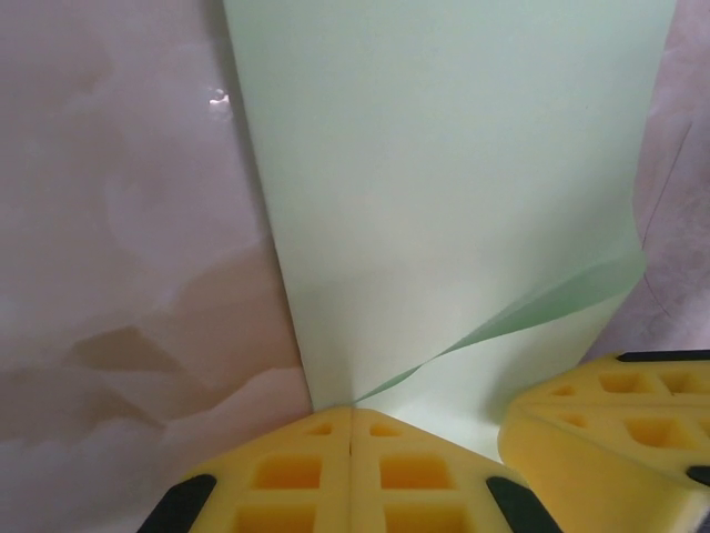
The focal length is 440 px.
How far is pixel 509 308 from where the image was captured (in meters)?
0.105

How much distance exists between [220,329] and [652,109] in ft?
0.361

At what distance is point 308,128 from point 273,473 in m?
0.056

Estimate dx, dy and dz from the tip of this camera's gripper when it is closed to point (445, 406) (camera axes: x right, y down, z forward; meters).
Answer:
(0.023, -0.001, 0.012)

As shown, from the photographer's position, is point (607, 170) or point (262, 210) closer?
point (262, 210)

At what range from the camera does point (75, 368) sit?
2.48 inches

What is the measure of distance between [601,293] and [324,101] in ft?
0.328

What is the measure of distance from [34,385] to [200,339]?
0.023 meters

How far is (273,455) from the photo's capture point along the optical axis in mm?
71

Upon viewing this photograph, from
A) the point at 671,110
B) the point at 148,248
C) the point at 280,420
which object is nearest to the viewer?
the point at 148,248

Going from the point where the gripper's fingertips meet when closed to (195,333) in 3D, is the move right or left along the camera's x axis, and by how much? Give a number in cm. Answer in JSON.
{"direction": "left", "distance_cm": 2.5}

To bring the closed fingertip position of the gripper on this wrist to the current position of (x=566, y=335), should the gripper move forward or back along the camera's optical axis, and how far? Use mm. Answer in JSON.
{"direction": "forward", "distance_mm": 25}

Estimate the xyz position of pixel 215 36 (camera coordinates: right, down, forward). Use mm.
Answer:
(-17, -30, 55)

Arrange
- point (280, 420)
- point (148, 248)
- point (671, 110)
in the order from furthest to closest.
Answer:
1. point (671, 110)
2. point (280, 420)
3. point (148, 248)

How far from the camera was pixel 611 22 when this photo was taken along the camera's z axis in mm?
86

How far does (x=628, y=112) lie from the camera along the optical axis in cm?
9.9

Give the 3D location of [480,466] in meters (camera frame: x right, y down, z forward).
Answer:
(0.020, 0.030, 0.066)

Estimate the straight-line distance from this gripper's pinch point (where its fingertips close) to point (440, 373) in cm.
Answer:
2.4

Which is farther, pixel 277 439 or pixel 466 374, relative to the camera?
pixel 466 374

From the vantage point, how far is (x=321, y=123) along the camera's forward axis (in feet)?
0.217

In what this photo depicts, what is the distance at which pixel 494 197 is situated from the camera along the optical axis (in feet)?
0.291

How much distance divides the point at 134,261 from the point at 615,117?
10.3 centimetres

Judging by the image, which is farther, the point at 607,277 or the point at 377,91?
the point at 607,277

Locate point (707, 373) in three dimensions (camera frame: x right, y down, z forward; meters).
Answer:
(0.080, 0.023, 0.096)

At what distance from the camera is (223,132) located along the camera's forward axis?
6.0 centimetres

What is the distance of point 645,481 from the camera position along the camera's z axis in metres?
0.072
